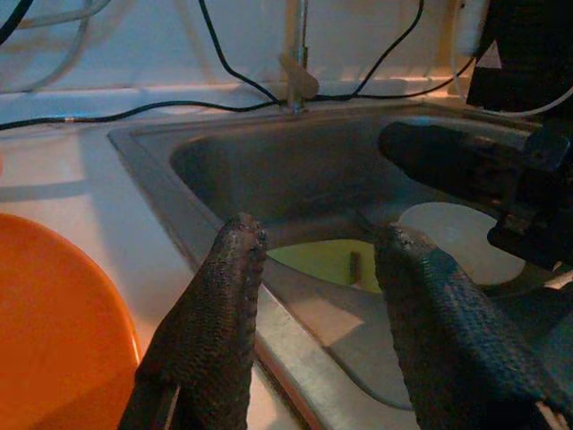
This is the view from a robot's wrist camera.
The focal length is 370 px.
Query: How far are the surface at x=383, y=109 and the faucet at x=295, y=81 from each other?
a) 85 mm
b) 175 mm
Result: b) 175 mm
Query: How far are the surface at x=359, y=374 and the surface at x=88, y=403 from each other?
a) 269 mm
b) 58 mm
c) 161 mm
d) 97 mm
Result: d) 97 mm
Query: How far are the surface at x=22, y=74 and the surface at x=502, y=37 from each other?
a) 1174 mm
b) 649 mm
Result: b) 649 mm
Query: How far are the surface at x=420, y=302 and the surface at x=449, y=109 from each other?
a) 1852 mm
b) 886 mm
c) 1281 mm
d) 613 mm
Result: d) 613 mm
